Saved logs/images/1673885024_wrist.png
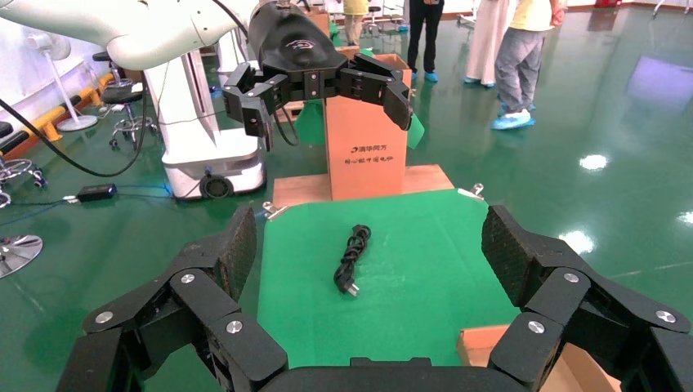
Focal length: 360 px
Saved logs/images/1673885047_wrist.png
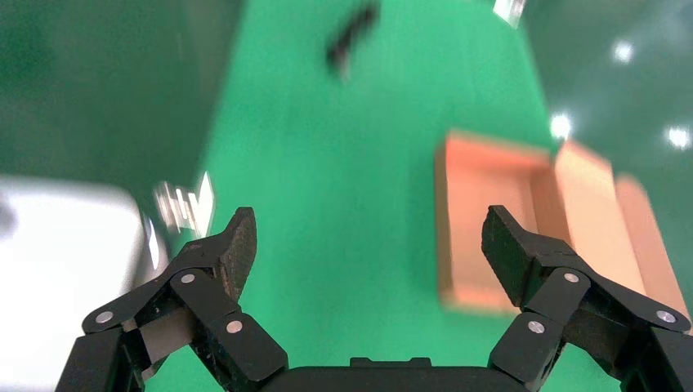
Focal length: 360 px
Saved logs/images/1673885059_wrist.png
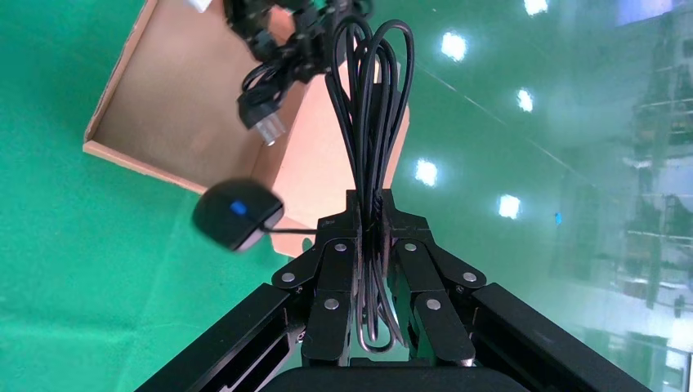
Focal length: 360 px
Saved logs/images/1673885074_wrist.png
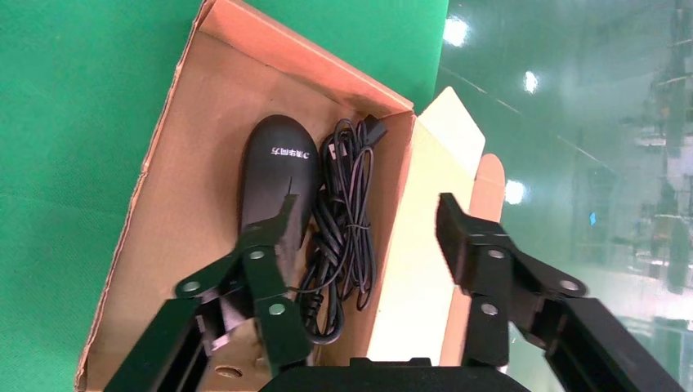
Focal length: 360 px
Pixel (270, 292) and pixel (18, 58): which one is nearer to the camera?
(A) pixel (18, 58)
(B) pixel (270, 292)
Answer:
(B)
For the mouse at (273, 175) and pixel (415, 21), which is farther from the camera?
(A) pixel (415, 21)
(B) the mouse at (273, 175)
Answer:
(A)
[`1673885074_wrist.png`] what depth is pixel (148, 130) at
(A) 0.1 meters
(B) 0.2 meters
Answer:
(B)
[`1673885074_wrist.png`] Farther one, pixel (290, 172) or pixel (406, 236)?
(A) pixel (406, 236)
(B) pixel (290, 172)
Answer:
(A)
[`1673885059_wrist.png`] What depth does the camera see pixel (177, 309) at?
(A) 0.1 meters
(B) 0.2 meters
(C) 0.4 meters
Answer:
(C)
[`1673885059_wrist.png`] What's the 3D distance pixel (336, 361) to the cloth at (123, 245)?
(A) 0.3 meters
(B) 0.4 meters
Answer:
(B)
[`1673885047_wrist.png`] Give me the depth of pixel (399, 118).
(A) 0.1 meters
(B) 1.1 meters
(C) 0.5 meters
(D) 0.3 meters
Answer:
(C)
